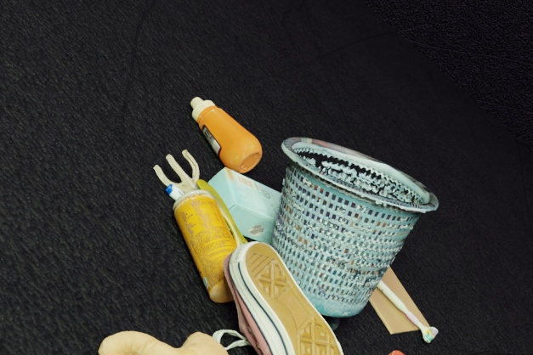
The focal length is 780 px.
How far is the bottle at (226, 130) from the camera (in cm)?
124.1
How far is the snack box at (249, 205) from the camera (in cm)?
115.9
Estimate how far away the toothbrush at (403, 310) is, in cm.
132.8
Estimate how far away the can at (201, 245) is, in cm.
99.5
